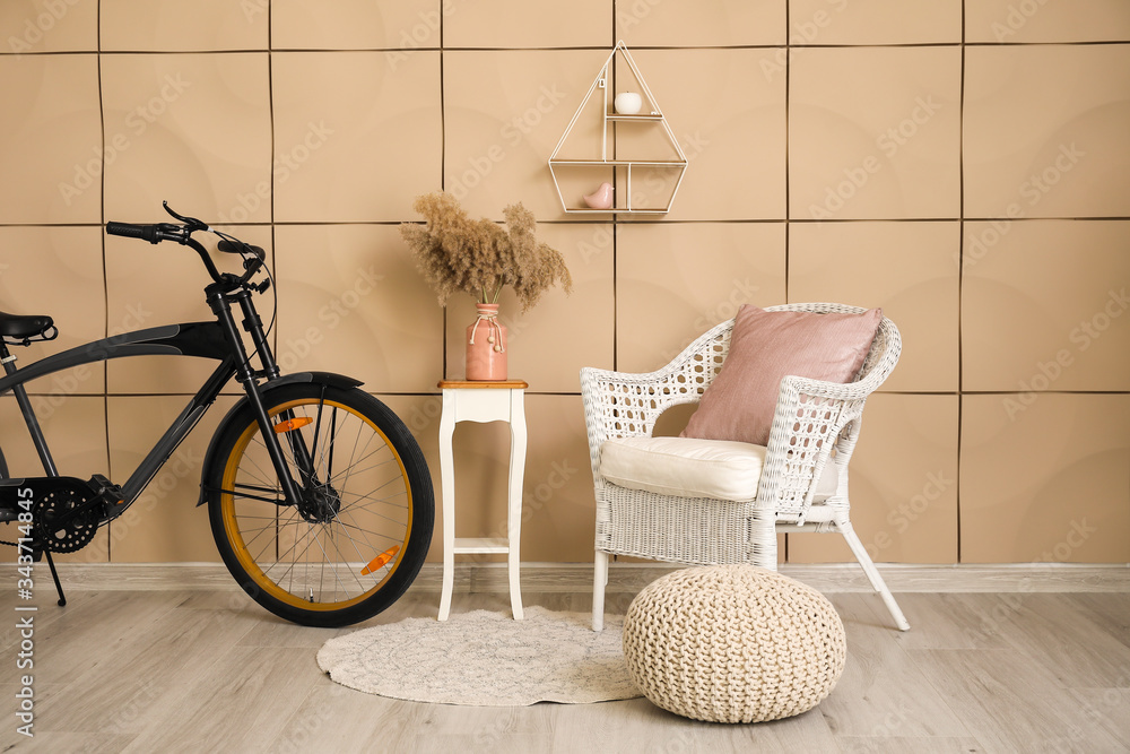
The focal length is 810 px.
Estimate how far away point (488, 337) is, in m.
2.621
